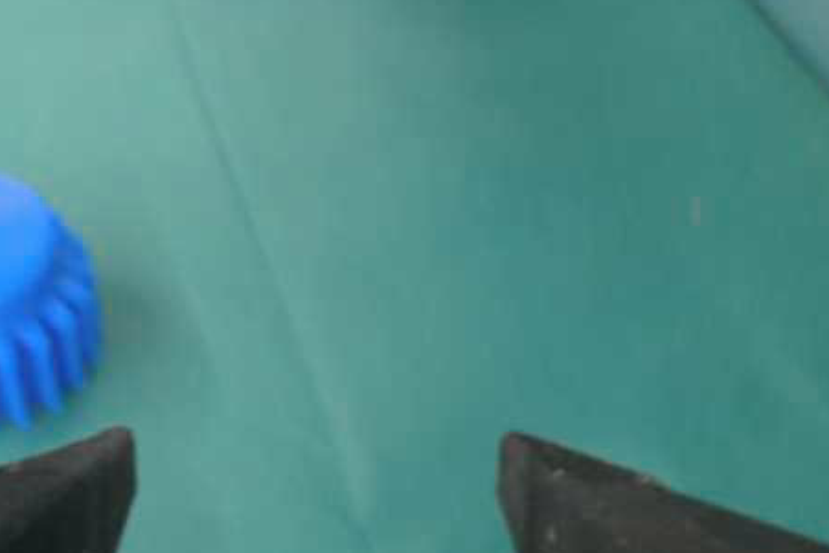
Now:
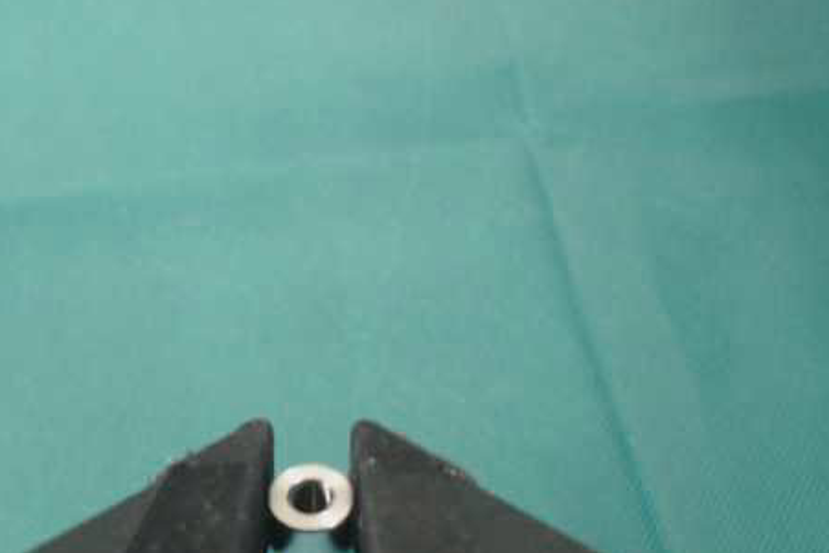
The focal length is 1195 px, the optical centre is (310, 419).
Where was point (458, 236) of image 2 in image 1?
[114, 33]
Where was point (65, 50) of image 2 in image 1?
out of view
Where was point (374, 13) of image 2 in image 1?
out of view
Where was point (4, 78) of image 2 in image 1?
out of view
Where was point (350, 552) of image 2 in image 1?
moved
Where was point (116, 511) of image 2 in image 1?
on the gripper
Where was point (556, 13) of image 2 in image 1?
out of view
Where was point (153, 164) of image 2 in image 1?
out of view
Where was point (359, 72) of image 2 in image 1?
out of view
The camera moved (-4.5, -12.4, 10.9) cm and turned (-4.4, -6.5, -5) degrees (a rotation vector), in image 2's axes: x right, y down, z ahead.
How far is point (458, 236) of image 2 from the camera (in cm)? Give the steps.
Same point in image 1: (114, 33)
Lens distortion: small
Corrected for the turn = (114, 33) rotated by (4.4, 6.5, 5) degrees = (286, -77)
Parallax in y = -77 - 236 = -313 px
Pixels from centre = -77 - 419 = -496 px
Depth = (focal length · move down - pixels from centre · move ahead) / parallax = (1195 · (-12.4) - (-496) · 10.9) / (-313) = (-14818 - (-5406.4)) / (-313) = -9411.6 / (-313) = 30.1 cm
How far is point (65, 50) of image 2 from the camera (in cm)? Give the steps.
Same point in image 1: out of view, so can't triangulate
Estimated depth ≈ 34.0 cm
